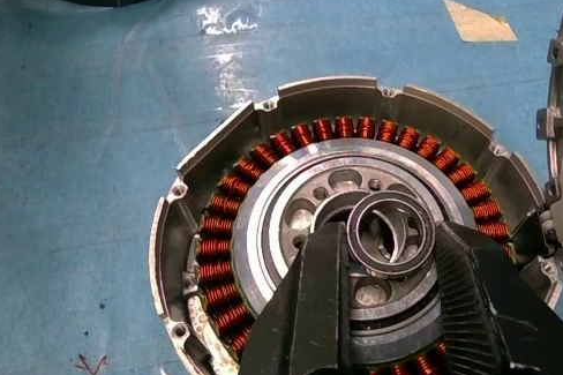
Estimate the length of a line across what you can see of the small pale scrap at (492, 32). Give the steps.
Real size: about 2.8 cm
Endpoints: (452, 18), (515, 40)
Size in pixels = sqrt((515 - 452)^2 + (40 - 18)^2) = 67 px
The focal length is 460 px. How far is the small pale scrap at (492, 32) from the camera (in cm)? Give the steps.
Distance = focal length * real size / size in pixels = 460 * 2.8 / 67 = 19.2 cm
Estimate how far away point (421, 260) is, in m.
0.097
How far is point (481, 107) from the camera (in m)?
0.173
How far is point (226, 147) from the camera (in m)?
0.110
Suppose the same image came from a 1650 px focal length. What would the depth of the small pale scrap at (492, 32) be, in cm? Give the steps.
Distance = focal length * real size / size in pixels = 1650 * 2.8 / 67 = 69.0 cm
